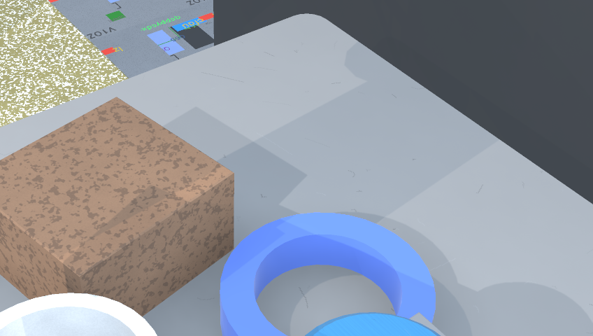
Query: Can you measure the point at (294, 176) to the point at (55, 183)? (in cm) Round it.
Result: 16 centimetres
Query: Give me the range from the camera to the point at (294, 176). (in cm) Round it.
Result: 57 centimetres
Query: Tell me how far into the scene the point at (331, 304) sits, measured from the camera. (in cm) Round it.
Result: 49 centimetres
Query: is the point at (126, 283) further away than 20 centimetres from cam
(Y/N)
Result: Y
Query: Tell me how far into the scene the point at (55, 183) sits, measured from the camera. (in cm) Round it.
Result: 47 centimetres
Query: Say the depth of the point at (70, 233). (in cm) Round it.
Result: 44 centimetres
